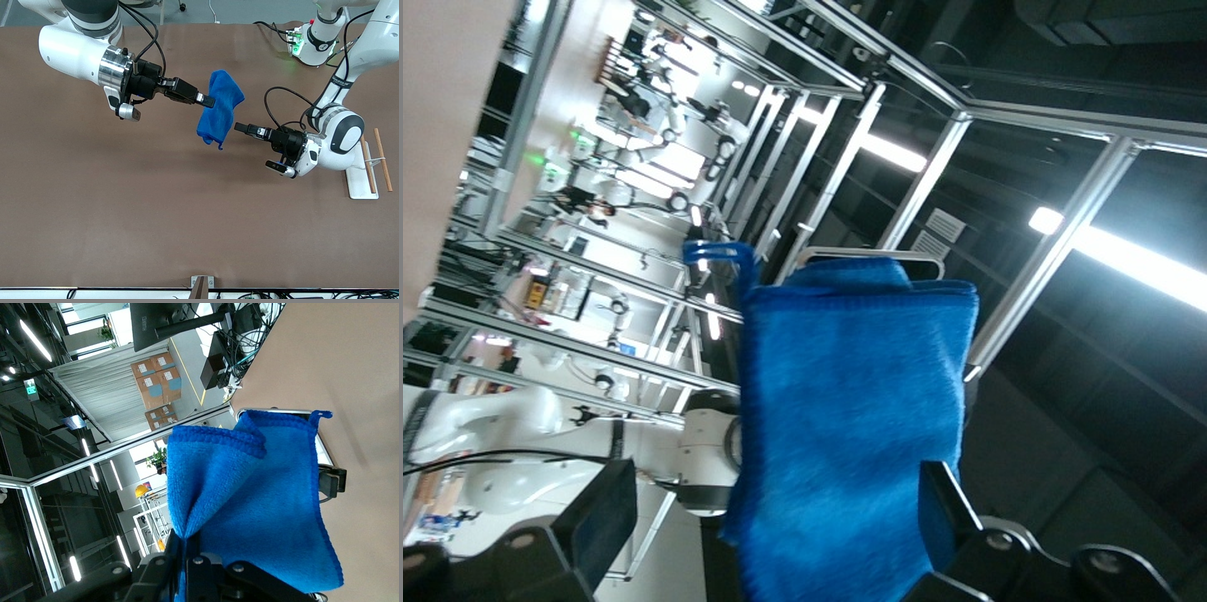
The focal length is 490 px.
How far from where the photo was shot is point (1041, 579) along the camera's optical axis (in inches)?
3.90

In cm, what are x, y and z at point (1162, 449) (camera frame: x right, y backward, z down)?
(151.6, -206.9, 61.5)

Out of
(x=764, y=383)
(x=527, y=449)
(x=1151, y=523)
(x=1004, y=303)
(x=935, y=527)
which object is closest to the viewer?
(x=935, y=527)

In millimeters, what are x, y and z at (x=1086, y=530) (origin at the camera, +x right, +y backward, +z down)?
(1150, -1994, 930)

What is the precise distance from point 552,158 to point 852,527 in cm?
267.1

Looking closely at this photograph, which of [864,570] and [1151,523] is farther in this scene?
[1151,523]

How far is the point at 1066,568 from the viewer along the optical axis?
0.335 ft

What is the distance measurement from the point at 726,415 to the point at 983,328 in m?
0.577

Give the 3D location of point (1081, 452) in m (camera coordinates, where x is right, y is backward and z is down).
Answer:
(1.188, -2.111, 0.638)

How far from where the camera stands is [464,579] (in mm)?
101

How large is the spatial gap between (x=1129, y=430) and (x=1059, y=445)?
333 mm

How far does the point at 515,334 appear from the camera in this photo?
145.9 centimetres

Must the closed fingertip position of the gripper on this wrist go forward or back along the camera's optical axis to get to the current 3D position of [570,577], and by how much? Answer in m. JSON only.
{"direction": "back", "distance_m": 0.076}

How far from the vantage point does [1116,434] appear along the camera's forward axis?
7.408 feet

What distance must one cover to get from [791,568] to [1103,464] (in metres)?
2.365

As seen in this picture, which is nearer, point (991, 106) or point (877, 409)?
point (877, 409)

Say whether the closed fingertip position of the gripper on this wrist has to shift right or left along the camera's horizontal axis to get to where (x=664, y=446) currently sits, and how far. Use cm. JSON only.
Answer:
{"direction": "left", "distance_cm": 24.1}

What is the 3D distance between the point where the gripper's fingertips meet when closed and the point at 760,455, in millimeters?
14

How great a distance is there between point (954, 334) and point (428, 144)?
1129mm

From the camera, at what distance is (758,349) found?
0.171m

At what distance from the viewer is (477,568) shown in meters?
0.102

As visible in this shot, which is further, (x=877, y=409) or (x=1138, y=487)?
(x=1138, y=487)

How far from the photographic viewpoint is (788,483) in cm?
17.2

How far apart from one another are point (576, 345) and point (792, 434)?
5.171 feet

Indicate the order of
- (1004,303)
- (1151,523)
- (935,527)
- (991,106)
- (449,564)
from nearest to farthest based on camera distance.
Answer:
1. (449,564)
2. (935,527)
3. (1004,303)
4. (991,106)
5. (1151,523)

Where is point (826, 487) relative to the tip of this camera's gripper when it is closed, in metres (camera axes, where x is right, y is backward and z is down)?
(0.017, -0.011, 0.004)

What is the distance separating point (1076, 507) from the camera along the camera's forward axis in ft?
6.744
